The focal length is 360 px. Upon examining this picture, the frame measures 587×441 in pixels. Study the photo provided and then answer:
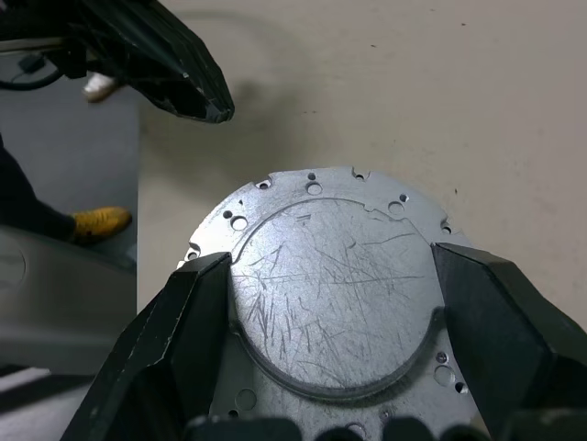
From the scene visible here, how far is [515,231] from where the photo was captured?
0.458ft

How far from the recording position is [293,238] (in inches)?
3.95

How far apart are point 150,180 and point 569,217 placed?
17.9 cm

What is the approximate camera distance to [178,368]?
63 millimetres

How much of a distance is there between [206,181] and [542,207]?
14.2cm

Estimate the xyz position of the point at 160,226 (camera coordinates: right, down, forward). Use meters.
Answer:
(-0.057, 0.002, 0.158)

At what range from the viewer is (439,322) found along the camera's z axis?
3.56 inches

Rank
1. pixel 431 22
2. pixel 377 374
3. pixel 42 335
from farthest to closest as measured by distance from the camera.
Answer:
1. pixel 42 335
2. pixel 431 22
3. pixel 377 374

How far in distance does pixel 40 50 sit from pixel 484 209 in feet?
0.62

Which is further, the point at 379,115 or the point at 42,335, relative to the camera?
the point at 42,335

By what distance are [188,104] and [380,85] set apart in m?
0.11

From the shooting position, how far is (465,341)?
0.268ft

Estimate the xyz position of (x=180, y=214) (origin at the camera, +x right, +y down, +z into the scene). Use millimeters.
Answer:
(-49, -3, 160)

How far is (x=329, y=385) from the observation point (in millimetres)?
81

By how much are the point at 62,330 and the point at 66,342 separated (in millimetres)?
11

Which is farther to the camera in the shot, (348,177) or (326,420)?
(348,177)

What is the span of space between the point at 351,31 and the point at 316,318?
19.0cm

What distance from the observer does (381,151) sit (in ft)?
0.55

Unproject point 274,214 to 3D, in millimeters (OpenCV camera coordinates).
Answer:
(-5, -2, 104)

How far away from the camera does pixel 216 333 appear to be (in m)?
0.09

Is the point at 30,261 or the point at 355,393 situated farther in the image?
the point at 30,261

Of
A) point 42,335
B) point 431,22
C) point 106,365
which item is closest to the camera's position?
point 106,365

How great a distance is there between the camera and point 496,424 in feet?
0.22
